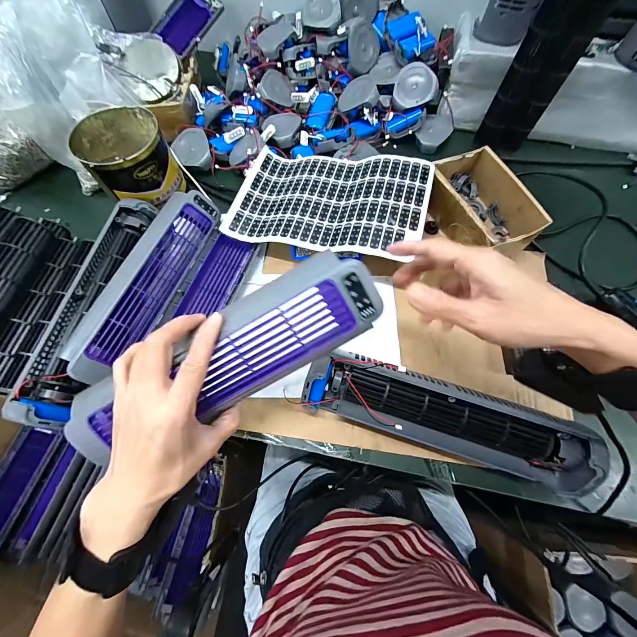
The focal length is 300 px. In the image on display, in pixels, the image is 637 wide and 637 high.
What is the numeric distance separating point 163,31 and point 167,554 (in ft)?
3.36

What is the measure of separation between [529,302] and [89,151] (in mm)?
583

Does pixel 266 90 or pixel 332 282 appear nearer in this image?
pixel 332 282

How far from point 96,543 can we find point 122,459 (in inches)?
2.21

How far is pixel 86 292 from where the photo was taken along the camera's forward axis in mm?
385

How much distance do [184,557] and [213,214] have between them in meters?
0.68

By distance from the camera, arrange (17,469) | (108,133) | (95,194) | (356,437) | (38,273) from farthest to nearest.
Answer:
(17,469) → (95,194) → (108,133) → (38,273) → (356,437)

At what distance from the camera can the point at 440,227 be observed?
48.8cm

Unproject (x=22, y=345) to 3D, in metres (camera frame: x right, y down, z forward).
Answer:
(-0.382, 0.035, 0.387)

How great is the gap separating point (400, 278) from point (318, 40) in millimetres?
550

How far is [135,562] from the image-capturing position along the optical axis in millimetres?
218

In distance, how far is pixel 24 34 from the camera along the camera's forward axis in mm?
396

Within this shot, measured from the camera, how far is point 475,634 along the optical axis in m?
0.18

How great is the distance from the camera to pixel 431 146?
0.56 m

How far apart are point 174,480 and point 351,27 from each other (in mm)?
725

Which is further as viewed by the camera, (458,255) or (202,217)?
(202,217)

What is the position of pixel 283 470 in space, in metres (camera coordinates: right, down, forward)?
(-0.061, 0.262, 0.518)

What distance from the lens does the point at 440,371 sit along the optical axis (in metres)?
0.41

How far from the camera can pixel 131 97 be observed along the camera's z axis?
51.4 cm

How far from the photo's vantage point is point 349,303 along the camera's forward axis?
24.0 cm

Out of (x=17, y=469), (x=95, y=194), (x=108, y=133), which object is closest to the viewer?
(x=108, y=133)

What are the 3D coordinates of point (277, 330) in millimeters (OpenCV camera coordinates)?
(-34, 10, 251)

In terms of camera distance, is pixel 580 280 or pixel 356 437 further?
pixel 580 280
